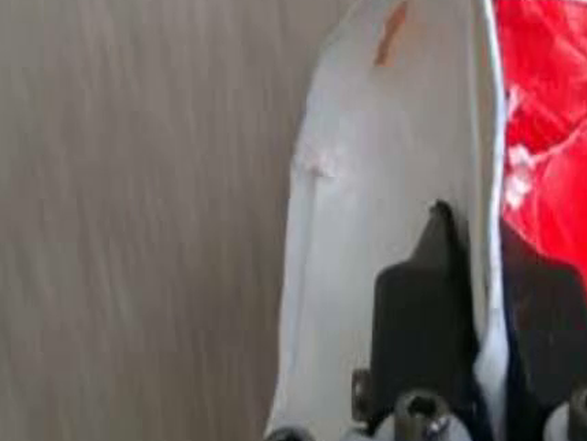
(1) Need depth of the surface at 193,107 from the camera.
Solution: Estimated at 7.4 inches.
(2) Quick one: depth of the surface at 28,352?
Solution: 5.9 inches or so.
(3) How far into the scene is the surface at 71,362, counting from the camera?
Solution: Roughly 6.0 inches.
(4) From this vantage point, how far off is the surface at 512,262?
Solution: Approximately 4.4 inches.
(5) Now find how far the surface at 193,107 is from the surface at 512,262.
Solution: Around 4.1 inches.
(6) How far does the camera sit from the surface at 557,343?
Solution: Its depth is about 3.8 inches.
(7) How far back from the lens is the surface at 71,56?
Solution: I'd estimate 7.2 inches.
